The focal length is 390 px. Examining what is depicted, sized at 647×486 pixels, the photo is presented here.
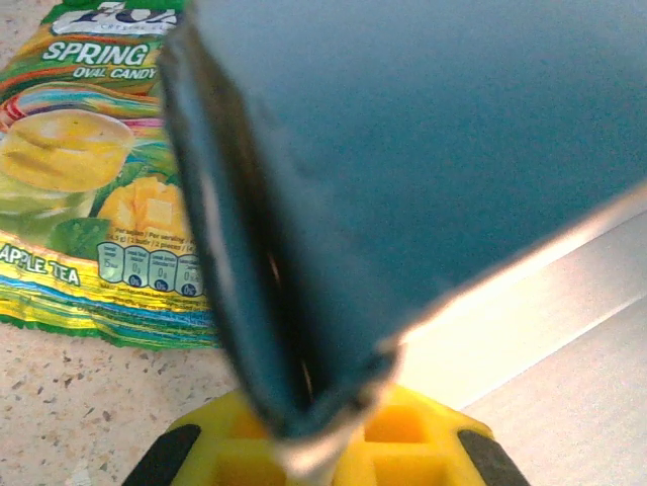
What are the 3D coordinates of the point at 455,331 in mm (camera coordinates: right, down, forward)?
(48, 32, 143)

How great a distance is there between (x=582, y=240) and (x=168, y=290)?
0.516 feet

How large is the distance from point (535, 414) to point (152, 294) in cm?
13.2

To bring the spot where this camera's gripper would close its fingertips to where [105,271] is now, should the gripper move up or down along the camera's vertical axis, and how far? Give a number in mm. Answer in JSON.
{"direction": "up", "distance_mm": 25}

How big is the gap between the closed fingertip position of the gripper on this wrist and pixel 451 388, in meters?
0.062

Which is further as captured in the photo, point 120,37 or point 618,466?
point 120,37

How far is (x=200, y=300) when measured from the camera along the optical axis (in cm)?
11.7

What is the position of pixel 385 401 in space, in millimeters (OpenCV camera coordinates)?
(11, 29, 72)

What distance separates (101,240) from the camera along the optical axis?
117 mm

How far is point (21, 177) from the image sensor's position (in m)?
0.125

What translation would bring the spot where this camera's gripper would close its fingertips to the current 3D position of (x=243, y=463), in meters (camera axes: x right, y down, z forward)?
(-0.013, -0.002, -0.035)

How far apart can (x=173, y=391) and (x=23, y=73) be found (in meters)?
0.133

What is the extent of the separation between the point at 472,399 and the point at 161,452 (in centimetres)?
11.0

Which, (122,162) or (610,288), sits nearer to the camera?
(122,162)

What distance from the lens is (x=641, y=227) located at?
161 mm

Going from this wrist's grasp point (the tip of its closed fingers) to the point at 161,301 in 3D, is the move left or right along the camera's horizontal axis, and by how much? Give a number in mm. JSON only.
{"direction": "left", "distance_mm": 50}

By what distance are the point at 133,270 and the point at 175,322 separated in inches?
0.78

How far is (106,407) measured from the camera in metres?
0.131

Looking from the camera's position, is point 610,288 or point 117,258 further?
point 610,288

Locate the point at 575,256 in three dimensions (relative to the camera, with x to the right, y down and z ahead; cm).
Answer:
(10.0, 0.6, 15.5)

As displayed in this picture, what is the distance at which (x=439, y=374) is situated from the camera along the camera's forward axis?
0.137 meters

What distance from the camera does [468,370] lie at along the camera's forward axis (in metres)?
0.138

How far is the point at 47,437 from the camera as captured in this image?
0.127m

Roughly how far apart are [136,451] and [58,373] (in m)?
0.039

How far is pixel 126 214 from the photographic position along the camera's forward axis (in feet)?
0.382
